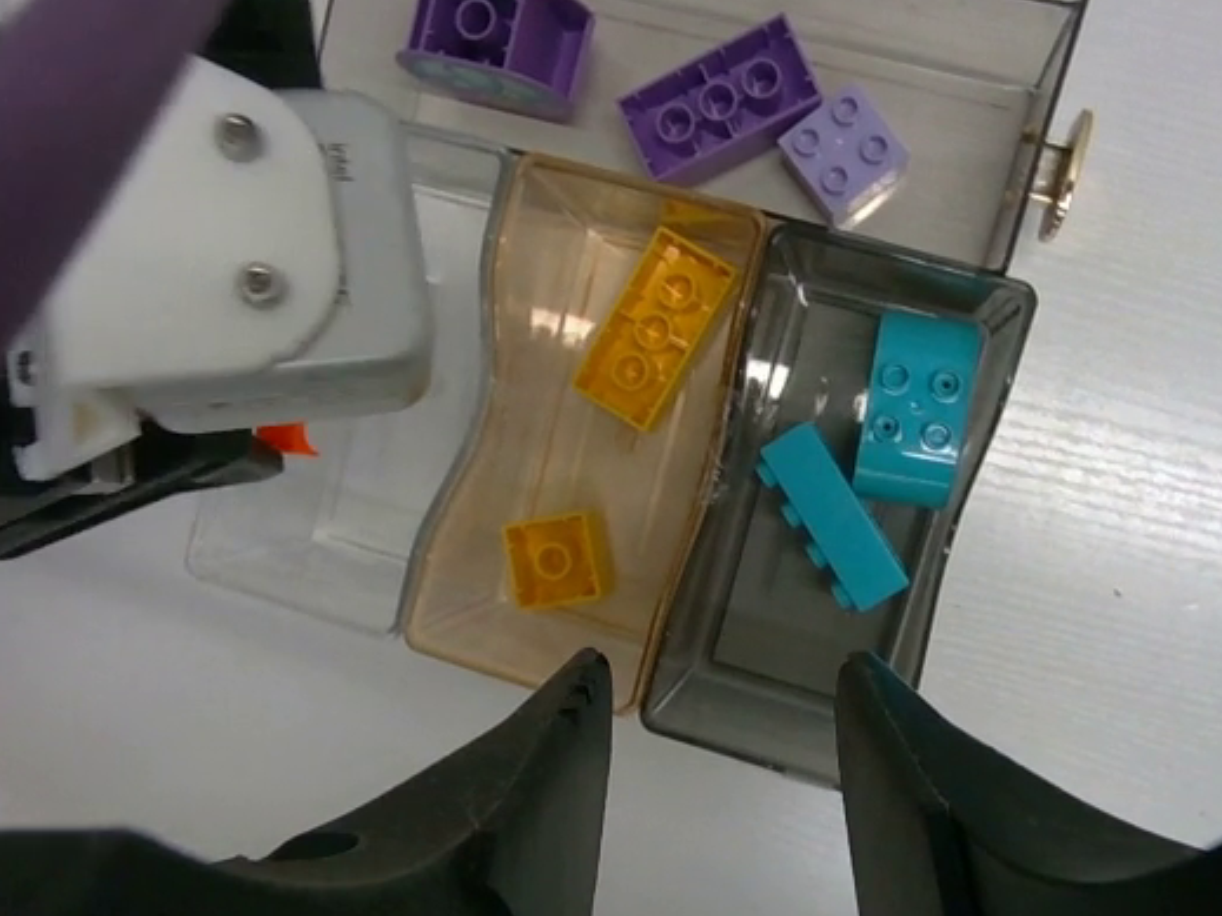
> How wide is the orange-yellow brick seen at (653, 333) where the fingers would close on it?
About 31 millimetres.
